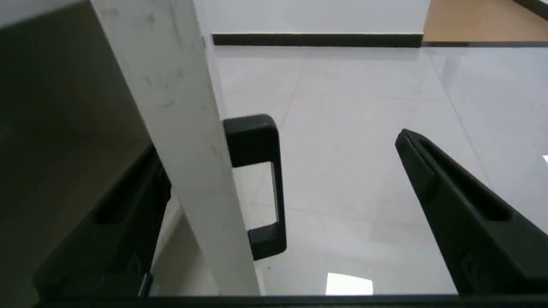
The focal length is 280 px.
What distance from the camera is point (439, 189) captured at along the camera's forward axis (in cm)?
9.5

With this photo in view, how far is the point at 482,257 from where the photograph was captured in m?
0.075

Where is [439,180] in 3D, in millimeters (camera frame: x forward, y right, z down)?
(96, 58, 8)

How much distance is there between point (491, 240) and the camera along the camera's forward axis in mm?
72

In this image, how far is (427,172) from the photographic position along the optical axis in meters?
0.101

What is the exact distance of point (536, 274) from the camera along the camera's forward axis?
0.065 m

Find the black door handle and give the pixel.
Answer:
(266, 188)

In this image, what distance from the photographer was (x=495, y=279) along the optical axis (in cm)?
7.1

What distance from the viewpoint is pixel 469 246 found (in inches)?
3.14

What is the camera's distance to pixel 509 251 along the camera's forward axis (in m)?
0.069

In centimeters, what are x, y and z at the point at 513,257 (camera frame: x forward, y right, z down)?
(6.7, 5.9, 2.4)
